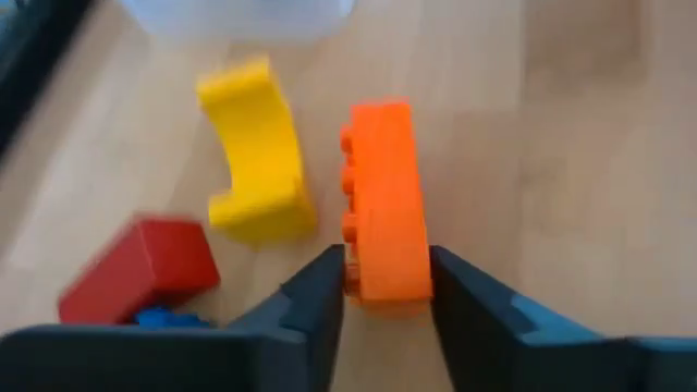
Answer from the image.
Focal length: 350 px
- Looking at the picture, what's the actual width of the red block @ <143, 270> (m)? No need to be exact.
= 0.03
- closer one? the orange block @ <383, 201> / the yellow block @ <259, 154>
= orange block
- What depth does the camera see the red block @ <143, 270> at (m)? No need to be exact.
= 0.12
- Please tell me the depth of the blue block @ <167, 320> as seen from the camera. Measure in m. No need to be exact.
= 0.11
